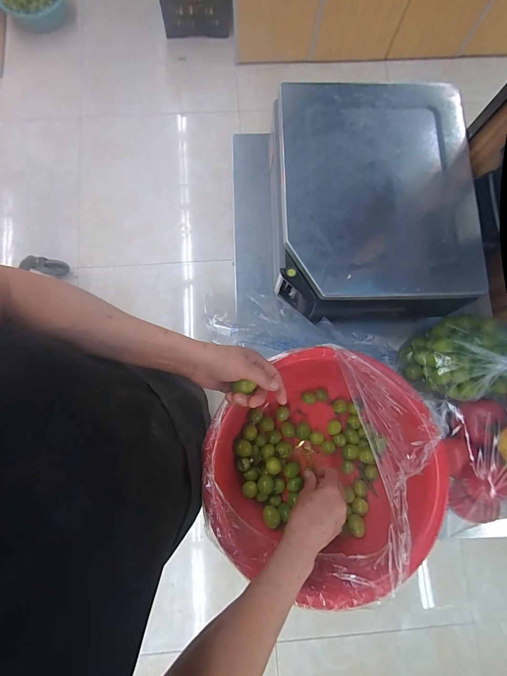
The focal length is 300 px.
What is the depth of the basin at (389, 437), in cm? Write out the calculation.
Edge pixels: (324, 346), (324, 610)
Actual span ≈ 41.6 cm
Span in the image = 610 - 346 = 264 px
Depth = focal length * actual span / span in the image = 300 * 41.6 / 264 = 47.3 cm
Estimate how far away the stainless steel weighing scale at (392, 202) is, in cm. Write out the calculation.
Edge pixels: (381, 83), (383, 319)
Actual span ≈ 39.9 cm
Span in the image = sqrt((383 - 381)^2 + (319 - 83)^2) = 236 px
Depth = focal length * actual span / span in the image = 300 * 39.9 / 236 = 50.7 cm
